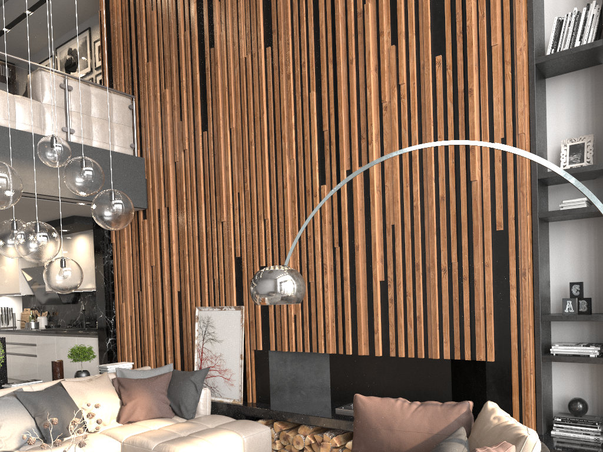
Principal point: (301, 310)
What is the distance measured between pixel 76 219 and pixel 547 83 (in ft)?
17.7

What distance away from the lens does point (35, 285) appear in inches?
331

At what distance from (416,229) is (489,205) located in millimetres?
590

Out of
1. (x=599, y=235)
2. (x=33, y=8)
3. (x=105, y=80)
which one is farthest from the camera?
(x=33, y=8)

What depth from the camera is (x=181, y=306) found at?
5.91m

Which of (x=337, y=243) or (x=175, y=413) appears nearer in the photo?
(x=337, y=243)

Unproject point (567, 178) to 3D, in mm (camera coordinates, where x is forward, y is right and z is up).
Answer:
(2594, 1341, 661)

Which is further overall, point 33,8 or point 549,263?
point 33,8

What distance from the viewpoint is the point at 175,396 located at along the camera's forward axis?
5115 mm

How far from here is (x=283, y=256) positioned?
4.94 metres

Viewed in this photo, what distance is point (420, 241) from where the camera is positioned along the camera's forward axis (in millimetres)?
4098

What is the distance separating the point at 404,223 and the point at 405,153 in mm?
550

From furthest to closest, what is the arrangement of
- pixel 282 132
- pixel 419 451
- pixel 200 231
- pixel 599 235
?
pixel 200 231, pixel 282 132, pixel 599 235, pixel 419 451

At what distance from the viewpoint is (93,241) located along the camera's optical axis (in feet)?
23.2

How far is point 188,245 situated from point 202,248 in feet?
0.93

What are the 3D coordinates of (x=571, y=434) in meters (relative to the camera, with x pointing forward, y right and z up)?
(3.70, 1.94, -0.90)

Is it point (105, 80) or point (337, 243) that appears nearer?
point (337, 243)

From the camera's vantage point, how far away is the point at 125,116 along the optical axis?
19.8 feet

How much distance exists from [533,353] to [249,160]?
3.19m

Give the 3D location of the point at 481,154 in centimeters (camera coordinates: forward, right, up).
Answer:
(379, 133, 114)

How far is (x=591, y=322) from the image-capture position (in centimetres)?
383

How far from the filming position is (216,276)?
5.51m

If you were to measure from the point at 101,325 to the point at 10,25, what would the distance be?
494cm
